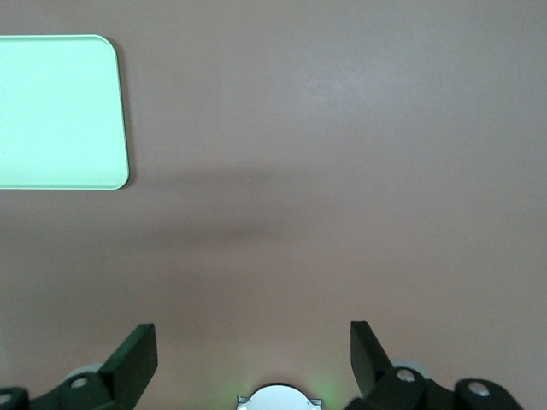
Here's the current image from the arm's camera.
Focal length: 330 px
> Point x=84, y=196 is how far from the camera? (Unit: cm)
About 63 centimeters
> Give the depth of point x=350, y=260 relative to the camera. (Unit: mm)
About 624 millimeters
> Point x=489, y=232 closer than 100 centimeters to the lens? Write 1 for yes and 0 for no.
1
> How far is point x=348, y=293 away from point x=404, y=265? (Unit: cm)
About 12 centimeters
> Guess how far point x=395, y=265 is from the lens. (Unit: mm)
About 620 millimeters
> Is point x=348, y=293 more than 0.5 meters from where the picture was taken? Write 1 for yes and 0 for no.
1
